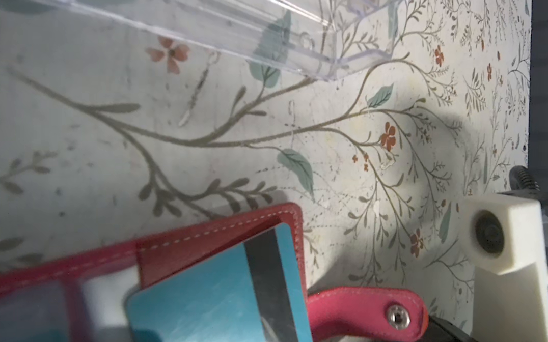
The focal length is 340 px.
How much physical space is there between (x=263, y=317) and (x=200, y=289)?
27 mm

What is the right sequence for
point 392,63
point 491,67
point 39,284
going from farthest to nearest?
point 491,67
point 392,63
point 39,284

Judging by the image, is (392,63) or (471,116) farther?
(471,116)

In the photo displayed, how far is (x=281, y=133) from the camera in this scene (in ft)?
0.45

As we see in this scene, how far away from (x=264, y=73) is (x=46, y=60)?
6.3cm

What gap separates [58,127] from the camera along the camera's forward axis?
0.302 feet

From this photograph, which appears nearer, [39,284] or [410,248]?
[39,284]

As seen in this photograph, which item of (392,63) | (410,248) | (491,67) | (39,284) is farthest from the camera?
(491,67)

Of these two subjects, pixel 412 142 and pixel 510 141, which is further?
pixel 510 141

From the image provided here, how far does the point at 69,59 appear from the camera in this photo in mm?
93

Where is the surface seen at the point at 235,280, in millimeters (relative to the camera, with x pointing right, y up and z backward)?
(-11, -33, -114)

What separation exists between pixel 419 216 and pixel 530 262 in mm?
90

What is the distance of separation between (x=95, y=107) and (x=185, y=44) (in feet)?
0.10

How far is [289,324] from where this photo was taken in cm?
12.8

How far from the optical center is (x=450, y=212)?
0.26m

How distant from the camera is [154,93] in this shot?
0.345ft

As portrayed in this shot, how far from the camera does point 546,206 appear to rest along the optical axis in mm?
130

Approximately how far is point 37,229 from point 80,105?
2.8cm

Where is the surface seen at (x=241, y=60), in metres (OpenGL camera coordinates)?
(-0.010, 0.036, -0.123)

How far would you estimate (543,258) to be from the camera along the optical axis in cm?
12.9

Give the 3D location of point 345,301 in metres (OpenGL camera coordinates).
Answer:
(0.032, -0.054, -0.148)

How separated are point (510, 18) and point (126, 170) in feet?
1.45

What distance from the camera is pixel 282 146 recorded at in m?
0.14
